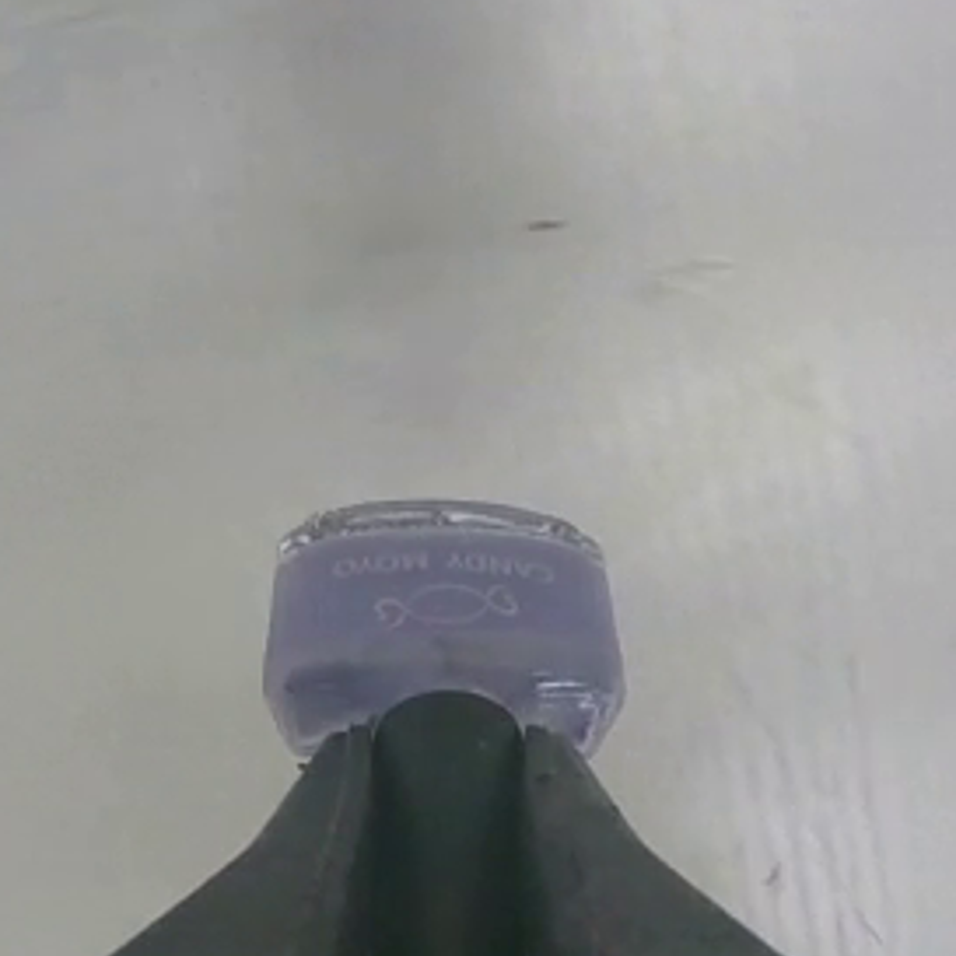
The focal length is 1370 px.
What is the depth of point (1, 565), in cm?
24.7
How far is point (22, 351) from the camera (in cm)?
23.0
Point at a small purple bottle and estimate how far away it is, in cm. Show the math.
Pixel: (400, 597)
Edge pixels: (270, 629), (613, 625)
Apparent span = sqrt((613 - 270)**2 + (629 - 625)**2) = 343 px
True span ~ 4.0 cm
Depth = focal length * true span / apparent span = 1370 * 4.0 / 343 = 16.0 cm
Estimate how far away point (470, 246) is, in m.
0.224
